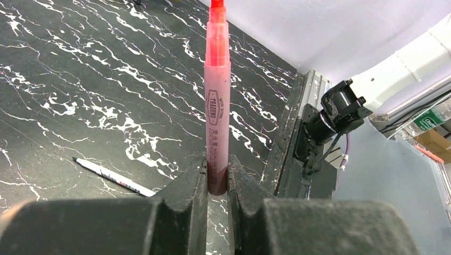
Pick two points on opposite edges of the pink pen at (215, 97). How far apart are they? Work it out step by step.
Physical size ≈ 1.0 cm
Edge pixels: (205, 97), (230, 97)
Apparent size = 230 - 205 = 25 px
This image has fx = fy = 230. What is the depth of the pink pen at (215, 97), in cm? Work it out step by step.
Depth = focal length · physical size / apparent size = 230 · 1.0 / 25 = 9.2 cm
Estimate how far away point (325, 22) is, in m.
0.636
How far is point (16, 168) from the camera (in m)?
0.267
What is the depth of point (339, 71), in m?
0.715
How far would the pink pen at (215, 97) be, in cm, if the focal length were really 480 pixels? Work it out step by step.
Depth = focal length · physical size / apparent size = 480 · 1.0 / 25 = 19.2 cm
